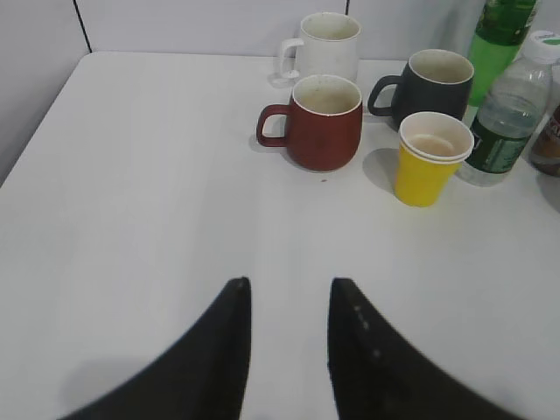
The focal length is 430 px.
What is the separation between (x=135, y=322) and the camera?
0.368m

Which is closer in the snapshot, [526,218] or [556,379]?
[556,379]

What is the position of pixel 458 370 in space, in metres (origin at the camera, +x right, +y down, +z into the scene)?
(0.143, 0.140, 0.349)

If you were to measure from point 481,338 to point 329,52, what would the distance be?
0.373 m

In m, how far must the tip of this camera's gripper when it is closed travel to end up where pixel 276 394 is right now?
0.242

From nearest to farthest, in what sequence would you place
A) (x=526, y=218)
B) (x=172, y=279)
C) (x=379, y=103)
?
(x=172, y=279) < (x=526, y=218) < (x=379, y=103)

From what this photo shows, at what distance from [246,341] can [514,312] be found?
36.0cm

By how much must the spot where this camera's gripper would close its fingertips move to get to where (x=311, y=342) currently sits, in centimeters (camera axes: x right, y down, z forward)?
(2.3, 8.7, 24.1)

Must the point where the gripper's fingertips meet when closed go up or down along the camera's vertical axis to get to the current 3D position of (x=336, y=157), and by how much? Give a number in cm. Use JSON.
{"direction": "up", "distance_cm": 7.8}

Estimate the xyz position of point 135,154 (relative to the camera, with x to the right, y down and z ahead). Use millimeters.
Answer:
(-172, -49, 512)

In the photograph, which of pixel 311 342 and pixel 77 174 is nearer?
pixel 311 342

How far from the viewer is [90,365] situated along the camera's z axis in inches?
13.48

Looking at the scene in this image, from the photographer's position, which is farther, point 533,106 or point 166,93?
point 166,93

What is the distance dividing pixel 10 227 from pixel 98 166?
0.109 m

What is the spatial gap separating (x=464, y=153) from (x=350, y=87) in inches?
5.61

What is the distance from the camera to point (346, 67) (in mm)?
581

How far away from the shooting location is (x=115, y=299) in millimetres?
382

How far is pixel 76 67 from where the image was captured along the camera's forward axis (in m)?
0.648

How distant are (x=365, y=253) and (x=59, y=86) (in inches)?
19.64

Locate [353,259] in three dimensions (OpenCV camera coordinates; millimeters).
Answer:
(72, 62, 419)

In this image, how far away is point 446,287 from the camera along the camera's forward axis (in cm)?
40.1

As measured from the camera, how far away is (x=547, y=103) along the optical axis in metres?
0.426

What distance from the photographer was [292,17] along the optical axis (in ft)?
2.086

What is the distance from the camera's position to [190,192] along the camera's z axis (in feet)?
1.548

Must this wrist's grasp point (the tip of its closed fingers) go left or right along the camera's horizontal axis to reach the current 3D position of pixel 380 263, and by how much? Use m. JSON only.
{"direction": "right", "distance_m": 0.094}

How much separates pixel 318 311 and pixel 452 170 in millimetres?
193

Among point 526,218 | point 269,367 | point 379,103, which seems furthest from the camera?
point 379,103
